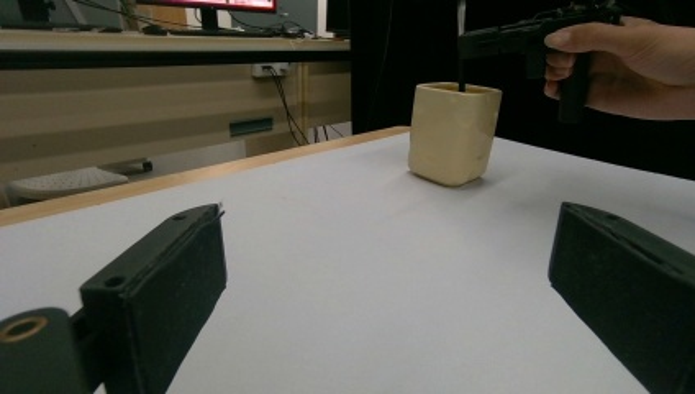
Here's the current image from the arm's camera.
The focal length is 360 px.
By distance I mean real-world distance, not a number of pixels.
range the spot at pixel <127, 164> to the spot at pixel <204, 307>: 2.21 m.
lens-to-spot at pixel <127, 164> distance: 1.94 m.
direct distance the spot at pixel <28, 337>–the spot at pixel <254, 176>: 0.39 m.
closer to camera (the spot at pixel <28, 337> vs the spot at pixel <254, 176>): The spot at pixel <28, 337>.
the spot at pixel <204, 307> distance from viewpoint: 0.08 m.
